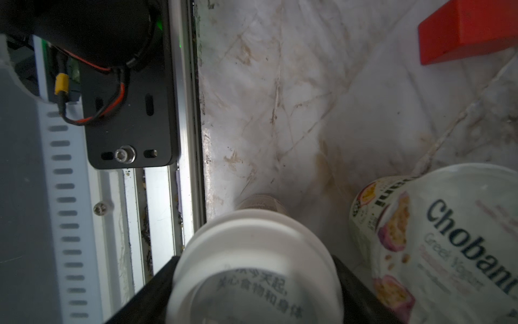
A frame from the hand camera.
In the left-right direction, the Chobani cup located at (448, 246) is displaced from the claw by ten centimetres to the right.
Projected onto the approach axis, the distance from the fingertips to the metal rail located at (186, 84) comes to ten centimetres.
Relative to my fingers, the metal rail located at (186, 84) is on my left.
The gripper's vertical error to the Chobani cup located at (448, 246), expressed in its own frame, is one centimetre up.
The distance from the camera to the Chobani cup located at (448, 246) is nine centimetres.
